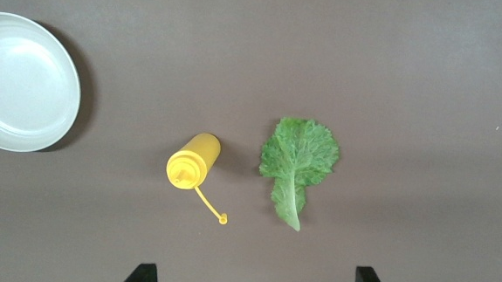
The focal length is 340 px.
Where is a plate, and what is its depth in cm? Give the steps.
Pixel: (39, 81)
Edge pixels: (40, 25), (40, 148)
Size in the image = 148 − 25 = 123 px
Actual size ≈ 17.9 cm
Depth = focal length × actual size ÷ size in the image = 340 × 17.9 ÷ 123 = 49.5 cm
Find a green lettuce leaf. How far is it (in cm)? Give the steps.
Pixel: (301, 151)
Edge pixels: (274, 200), (316, 123)
Size in the image = √((316 − 274)² + (200 − 123)²) = 88 px
Actual size ≈ 13.8 cm
Depth = focal length × actual size ÷ size in the image = 340 × 13.8 ÷ 88 = 53.3 cm
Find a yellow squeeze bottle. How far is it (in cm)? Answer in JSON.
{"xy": [189, 166], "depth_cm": 38.8}
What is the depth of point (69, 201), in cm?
55.1
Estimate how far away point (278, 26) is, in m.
0.495
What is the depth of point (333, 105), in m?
0.522
